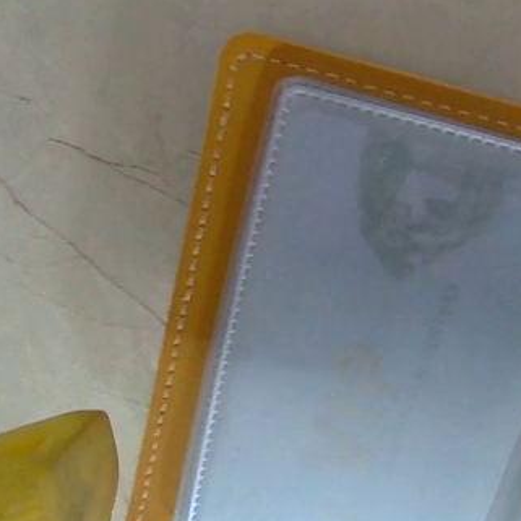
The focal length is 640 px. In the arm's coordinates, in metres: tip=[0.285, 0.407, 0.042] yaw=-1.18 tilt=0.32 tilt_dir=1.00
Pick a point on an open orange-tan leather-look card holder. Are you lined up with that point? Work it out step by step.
Open orange-tan leather-look card holder: at (193, 299)
Spot straight below the gripper: (353, 383)
Offset right in the image ≈ -0.032 m
Offset up in the image ≈ 0.012 m
Image right, in the arm's axes = (cos(yaw), sin(yaw)) = (cos(-1.18), sin(-1.18)) = (0.381, -0.925)
Image up, in the arm's axes = (-sin(yaw), cos(yaw)) = (0.925, 0.381)
Move = offset right * image right + offset up * image up = -0.032 * (0.381, -0.925) + 0.012 * (0.925, 0.381) = (-0.001, 0.034) m
New position = tip + move = (0.285, 0.407) + (-0.001, 0.034) = (0.284, 0.441) m
Distance to move = sqrt((-0.001)^2 + 0.034^2) = 0.034 m
Lined up (within 0.02 m)? 0.034 >= 0.02, so no
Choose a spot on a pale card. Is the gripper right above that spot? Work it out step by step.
Pale card: at (380, 356)
Spot straight below the gripper: (353, 383)
Offset right in the image ≈ 0.005 m
Offset up in the image ≈ 0.006 m
Image right, in the arm's axes = (cos(yaw), sin(yaw)) = (cos(-1.18), sin(-1.18)) = (0.381, -0.925)
Image up, in the arm's axes = (-sin(yaw), cos(yaw)) = (0.925, 0.381)
Move = offset right * image right + offset up * image up = 0.005 * (0.381, -0.925) + 0.006 * (0.925, 0.381) = (0.007, -0.002) m
New position = tip + move = (0.285, 0.407) + (0.007, -0.002) = (0.292, 0.405) m
Distance to move = sqrt(0.007^2 + (-0.002)^2) = 0.007 m
Lined up (within 0.02 m)? 0.007 < 0.02, so yes
